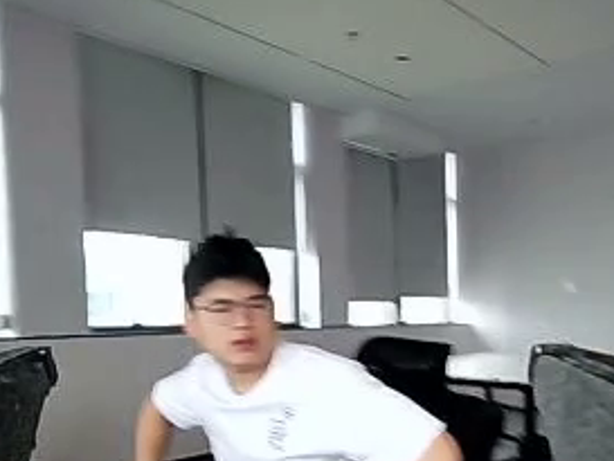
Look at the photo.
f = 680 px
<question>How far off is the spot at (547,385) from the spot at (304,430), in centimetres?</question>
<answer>126.0 cm.</answer>
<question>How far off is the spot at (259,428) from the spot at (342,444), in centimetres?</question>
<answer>18.2 cm.</answer>
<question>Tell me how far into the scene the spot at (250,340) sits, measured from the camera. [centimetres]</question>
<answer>124.3 cm.</answer>
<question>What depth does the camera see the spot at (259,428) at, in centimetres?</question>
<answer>134.0 cm.</answer>
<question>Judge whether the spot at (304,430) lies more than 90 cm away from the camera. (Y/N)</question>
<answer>Y.</answer>
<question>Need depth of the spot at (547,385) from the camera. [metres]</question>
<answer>0.096 m.</answer>
